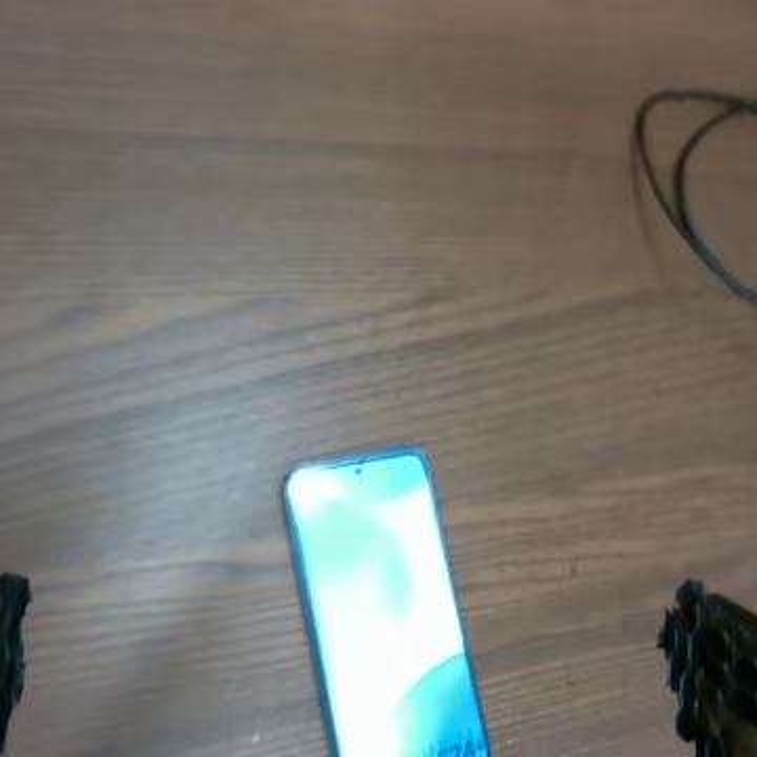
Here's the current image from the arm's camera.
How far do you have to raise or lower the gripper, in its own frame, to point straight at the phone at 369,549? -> 5.8 in down
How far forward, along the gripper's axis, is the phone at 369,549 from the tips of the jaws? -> Around 7.5 in
